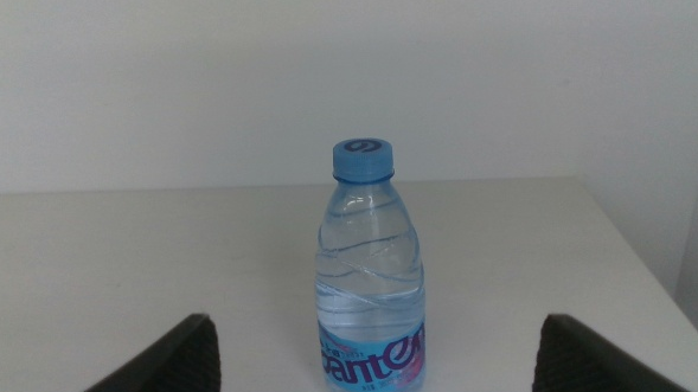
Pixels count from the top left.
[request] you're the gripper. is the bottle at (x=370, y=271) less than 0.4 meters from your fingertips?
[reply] yes
